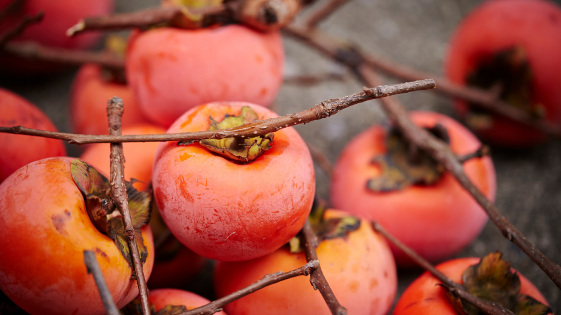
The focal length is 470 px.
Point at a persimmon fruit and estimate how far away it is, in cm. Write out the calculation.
Pixel: (233, 189)
Opposite edges: (152, 174), (311, 203)
Size in pixels = √((311 − 152)² + (203 − 174)²) = 162 px
Actual size ≈ 5.8 cm
Depth = focal length × actual size ÷ size in pixels = 470 × 5.8 ÷ 162 = 16.8 cm
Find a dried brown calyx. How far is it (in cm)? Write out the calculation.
Pixel: (107, 207)
Opposite edges: (73, 161), (147, 255)
Size in pixels = √((147 − 73)² + (255 − 161)²) = 120 px
Actual size ≈ 4.4 cm
Depth = focal length × actual size ÷ size in pixels = 470 × 4.4 ÷ 120 = 17.2 cm
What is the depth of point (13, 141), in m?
0.20
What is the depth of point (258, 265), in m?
0.20
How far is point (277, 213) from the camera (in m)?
0.17
